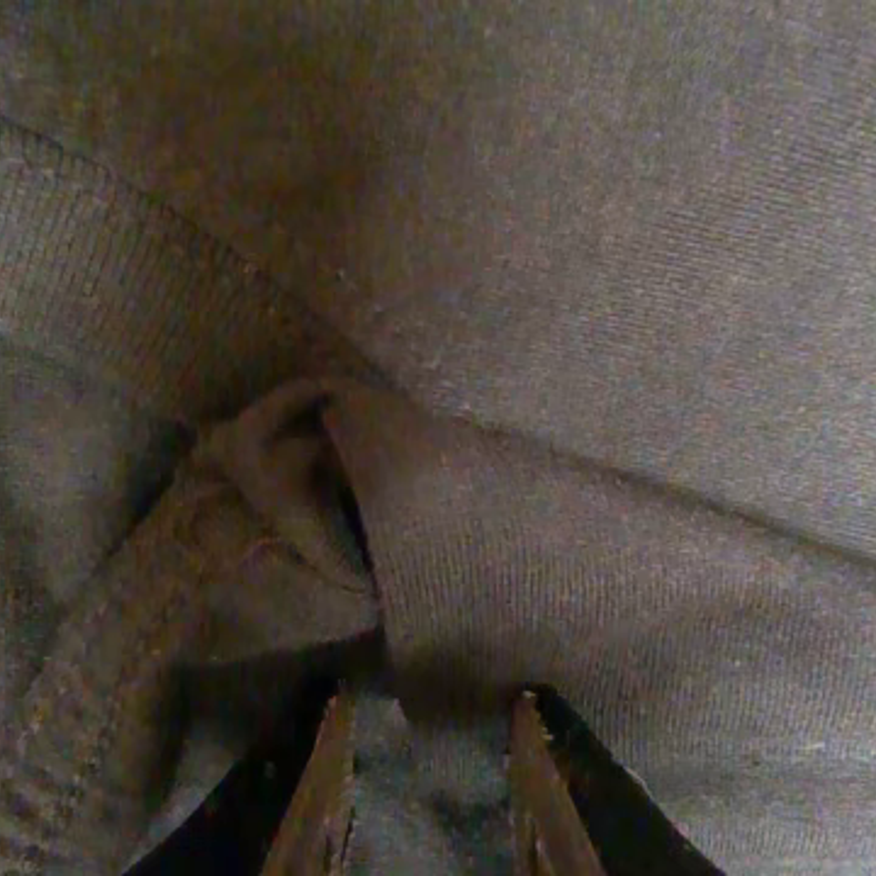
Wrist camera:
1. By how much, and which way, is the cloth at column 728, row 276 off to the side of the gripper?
Roughly 3.2cm right for the cloth at column 728, row 276.
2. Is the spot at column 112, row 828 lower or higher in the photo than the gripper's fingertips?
The spot at column 112, row 828 is lower in the photo.
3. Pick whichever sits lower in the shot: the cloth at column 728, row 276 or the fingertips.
In the shot, the fingertips appear lower than the cloth at column 728, row 276.
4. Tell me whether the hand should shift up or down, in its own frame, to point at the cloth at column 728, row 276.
The gripper should go up.
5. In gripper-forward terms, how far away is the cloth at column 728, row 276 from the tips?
Roughly 1.2cm.
